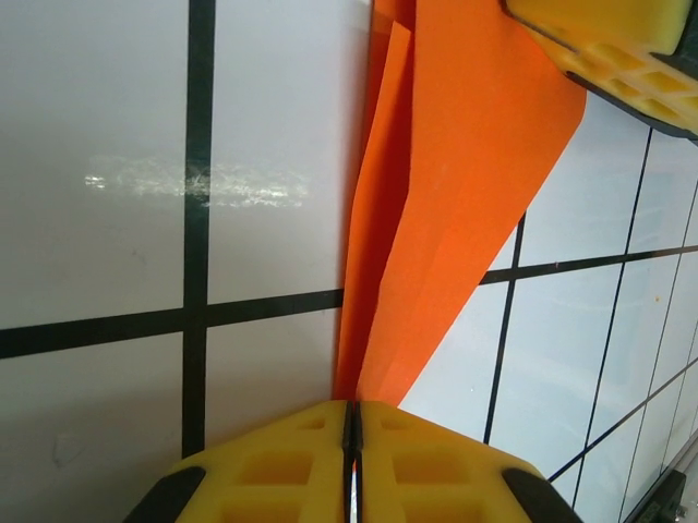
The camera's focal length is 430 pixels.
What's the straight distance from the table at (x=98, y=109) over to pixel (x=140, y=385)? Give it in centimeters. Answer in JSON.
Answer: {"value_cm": 4.1}
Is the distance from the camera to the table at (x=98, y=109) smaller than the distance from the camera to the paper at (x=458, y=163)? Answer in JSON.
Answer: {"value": true}
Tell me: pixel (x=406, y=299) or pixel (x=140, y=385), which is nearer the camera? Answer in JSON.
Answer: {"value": "pixel (x=140, y=385)"}
